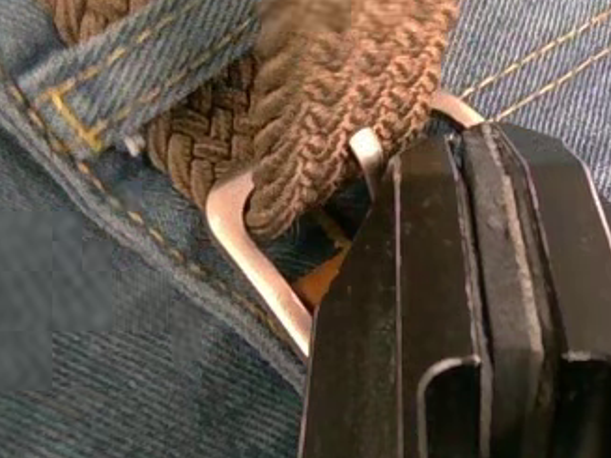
Q: Is the spot at x=531, y=34 farther from the camera than the spot at x=428, y=262, or is it the other way around?
A: the spot at x=531, y=34
Q: Length of the straight line joining the spot at x=47, y=71 and the spot at x=68, y=421? A rough figure will do. Don't use digits.
A: two inches
Q: Camera distance of the spot at x=47, y=71? A rough figure will do. Don't use digits.
A: four inches
Q: How much is the distance from the spot at x=393, y=129 to the spot at x=49, y=391? A rough figure will do. Don't use digits.
A: two inches
Q: what is distance of the spot at x=223, y=277 to the camera
A rough figure will do. Don't use digits.
A: four inches
Q: how far away is the spot at x=49, y=391 from the camera in this shot
A rough figure will do. Don't use digits.
A: four inches
